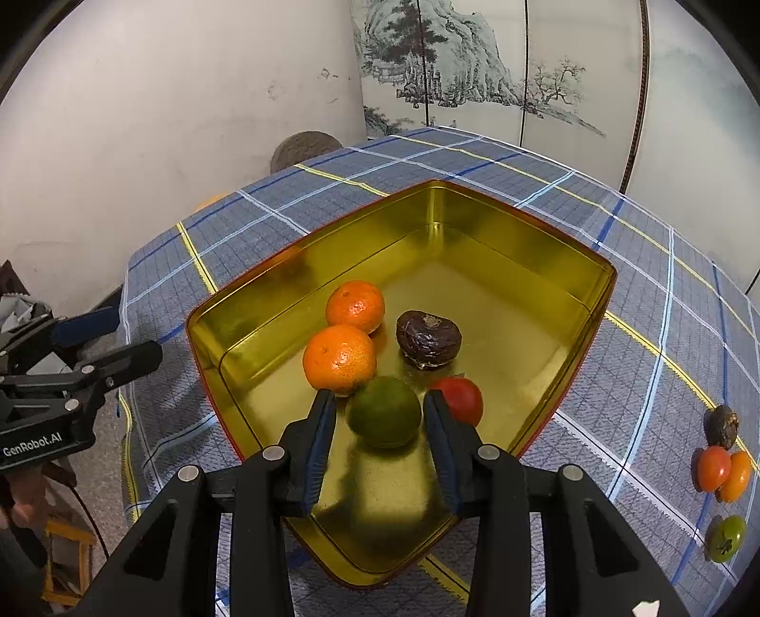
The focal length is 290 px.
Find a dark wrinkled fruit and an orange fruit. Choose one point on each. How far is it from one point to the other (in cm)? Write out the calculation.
Dark wrinkled fruit: at (428, 339), depth ~ 15.3 cm
Orange fruit: at (338, 356), depth ~ 14.6 cm
Offset across the image ~ 4.7 cm
Depth offset = 15.3 - 14.6 = 0.7 cm
Straight-line distance = sqrt(offset across the image**2 + depth offset**2) = sqrt(4.7**2 + 0.7**2) = 4.8 cm
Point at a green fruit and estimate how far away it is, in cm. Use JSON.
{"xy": [384, 412], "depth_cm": 12.4}
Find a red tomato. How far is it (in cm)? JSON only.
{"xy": [463, 397], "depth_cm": 13.0}
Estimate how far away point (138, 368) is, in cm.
11.1
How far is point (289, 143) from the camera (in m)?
1.283
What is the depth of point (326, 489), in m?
0.131
